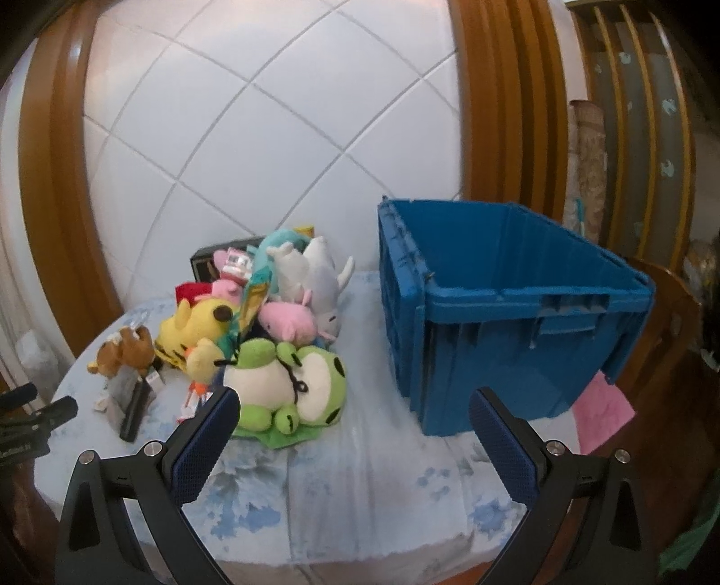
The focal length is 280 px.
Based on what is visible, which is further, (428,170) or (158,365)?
(428,170)

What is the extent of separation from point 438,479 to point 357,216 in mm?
822

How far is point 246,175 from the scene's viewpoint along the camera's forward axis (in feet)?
2.592

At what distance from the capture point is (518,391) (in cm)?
33.5

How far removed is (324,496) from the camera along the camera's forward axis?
13.07 inches

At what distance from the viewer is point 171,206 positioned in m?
0.782

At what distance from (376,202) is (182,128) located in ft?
2.443

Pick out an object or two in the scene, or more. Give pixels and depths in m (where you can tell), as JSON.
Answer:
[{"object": "brown bear", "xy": [123, 351], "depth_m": 0.460}, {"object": "yellow striped plush", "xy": [193, 324], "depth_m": 0.520}, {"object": "white tiled wall", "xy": [270, 135], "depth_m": 0.738}, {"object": "empty blue crate", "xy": [508, 324], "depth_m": 0.264}, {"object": "green frog", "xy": [292, 382], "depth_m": 0.402}, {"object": "pink cloth", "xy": [602, 409]}]

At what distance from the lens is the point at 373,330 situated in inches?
26.71

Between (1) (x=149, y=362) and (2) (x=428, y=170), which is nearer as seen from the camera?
(1) (x=149, y=362)

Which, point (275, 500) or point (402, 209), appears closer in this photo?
point (275, 500)

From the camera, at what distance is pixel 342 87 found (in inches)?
26.97

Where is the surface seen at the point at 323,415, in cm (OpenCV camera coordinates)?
(-4.8, 16.7, 40.7)

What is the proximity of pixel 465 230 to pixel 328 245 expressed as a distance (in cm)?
47.0

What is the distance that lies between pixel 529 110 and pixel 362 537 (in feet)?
4.020

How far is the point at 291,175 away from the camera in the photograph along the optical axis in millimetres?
817

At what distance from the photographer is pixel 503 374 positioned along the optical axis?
0.311 m

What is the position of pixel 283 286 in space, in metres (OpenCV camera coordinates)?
(-0.135, -0.040, 0.521)
